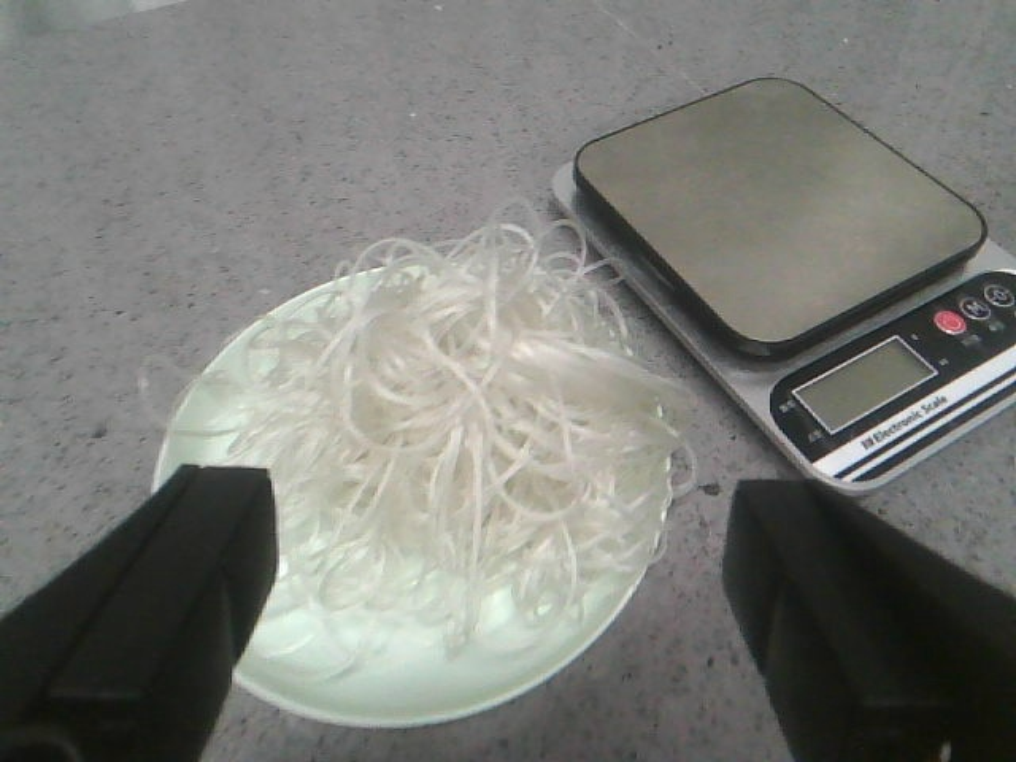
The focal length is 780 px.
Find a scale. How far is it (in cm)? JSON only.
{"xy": [831, 281], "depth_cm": 30.8}
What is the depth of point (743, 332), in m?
0.291
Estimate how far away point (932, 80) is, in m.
0.463
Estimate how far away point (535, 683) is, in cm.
23.0
